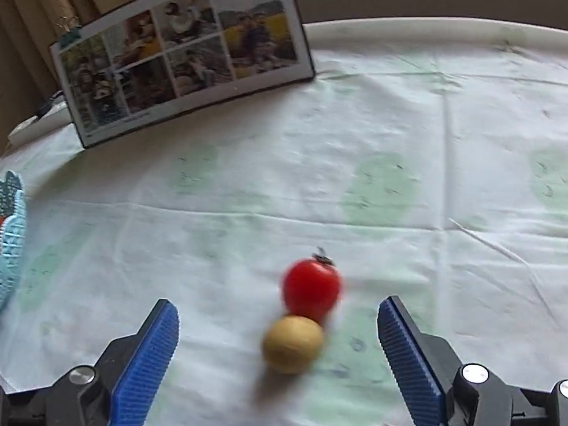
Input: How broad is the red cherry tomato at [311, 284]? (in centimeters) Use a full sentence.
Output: The width of the red cherry tomato at [311, 284] is 2.8 centimeters.
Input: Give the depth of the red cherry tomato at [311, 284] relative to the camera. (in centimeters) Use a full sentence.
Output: The camera is separated from the red cherry tomato at [311, 284] by 15.6 centimeters.
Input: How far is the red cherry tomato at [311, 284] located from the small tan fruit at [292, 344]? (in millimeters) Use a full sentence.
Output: Taking depth into account, the red cherry tomato at [311, 284] and the small tan fruit at [292, 344] are 29 millimeters apart.
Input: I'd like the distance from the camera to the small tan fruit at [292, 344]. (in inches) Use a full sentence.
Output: The small tan fruit at [292, 344] is at a depth of 5.5 inches.
